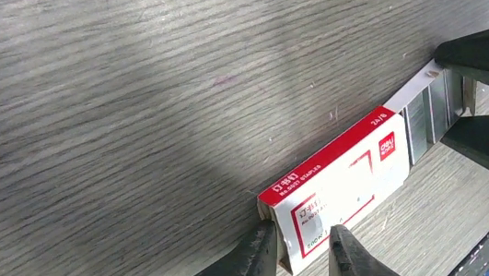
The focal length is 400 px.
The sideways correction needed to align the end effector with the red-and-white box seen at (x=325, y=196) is 10 millimeters to the right.
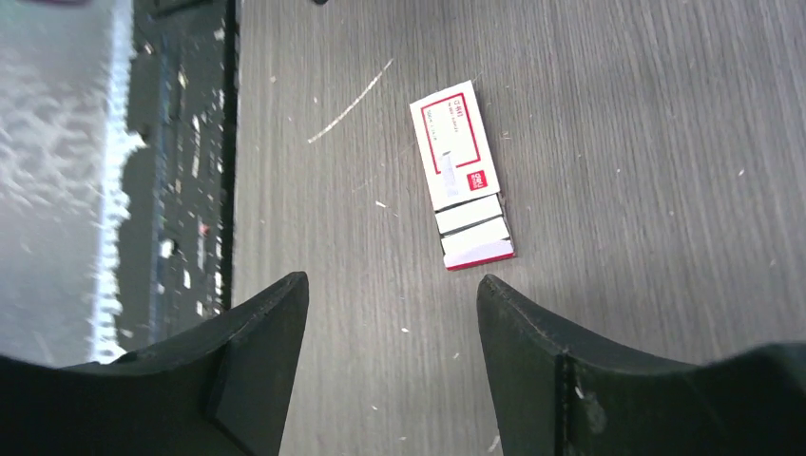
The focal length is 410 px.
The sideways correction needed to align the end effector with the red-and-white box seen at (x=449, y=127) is 33 millimeters to the right.
